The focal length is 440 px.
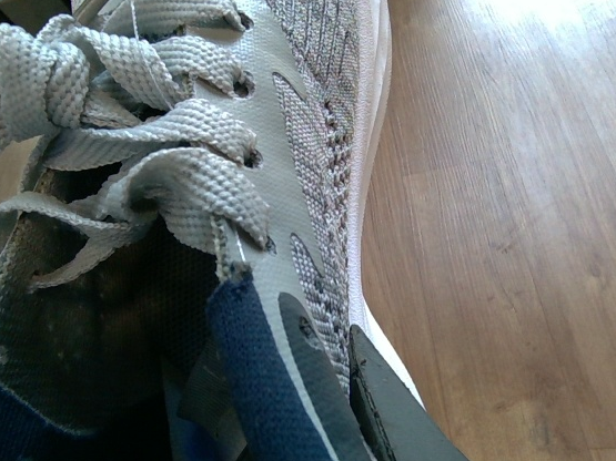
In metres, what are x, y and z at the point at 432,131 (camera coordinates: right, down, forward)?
(0.163, -0.131, 0.587)

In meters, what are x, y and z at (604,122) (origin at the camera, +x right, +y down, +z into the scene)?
(0.350, -0.128, 0.528)

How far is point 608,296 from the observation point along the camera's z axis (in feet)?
1.49

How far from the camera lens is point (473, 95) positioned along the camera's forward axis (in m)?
0.59

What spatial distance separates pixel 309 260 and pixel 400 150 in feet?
1.77

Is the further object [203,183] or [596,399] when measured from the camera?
[596,399]

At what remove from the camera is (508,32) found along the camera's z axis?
0.62m

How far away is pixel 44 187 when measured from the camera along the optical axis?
0.08 m

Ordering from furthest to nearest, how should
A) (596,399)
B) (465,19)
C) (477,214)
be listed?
1. (465,19)
2. (477,214)
3. (596,399)

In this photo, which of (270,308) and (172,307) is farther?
(172,307)

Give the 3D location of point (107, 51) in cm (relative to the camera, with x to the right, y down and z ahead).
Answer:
(-3.5, -3.1, 7.7)

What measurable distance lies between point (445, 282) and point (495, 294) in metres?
0.05

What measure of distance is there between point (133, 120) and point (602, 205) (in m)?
0.54

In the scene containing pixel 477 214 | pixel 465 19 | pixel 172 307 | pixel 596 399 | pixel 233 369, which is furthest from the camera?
pixel 465 19

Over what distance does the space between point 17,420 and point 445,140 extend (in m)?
0.57

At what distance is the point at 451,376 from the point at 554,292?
0.14 m

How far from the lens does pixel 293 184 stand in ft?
0.27

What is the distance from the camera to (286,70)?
0.316ft

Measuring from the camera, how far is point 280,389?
0.213 feet

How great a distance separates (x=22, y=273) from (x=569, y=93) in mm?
632

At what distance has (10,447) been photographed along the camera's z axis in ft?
0.26

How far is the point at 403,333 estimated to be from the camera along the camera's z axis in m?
0.50

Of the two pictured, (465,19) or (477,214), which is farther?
(465,19)
